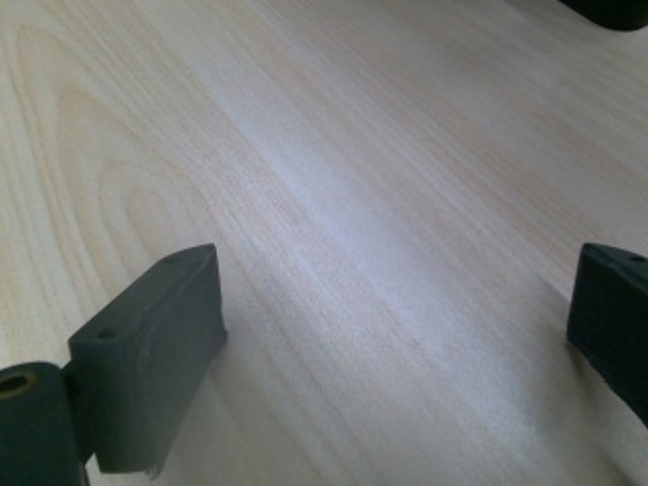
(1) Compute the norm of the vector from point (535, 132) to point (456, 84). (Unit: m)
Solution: 0.030
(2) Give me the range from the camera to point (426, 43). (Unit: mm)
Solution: 148
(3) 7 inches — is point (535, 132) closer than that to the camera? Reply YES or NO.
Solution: YES
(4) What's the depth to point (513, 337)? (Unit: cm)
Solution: 9.8
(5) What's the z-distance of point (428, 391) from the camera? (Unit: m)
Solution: 0.094
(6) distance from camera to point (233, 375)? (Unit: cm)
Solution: 9.9
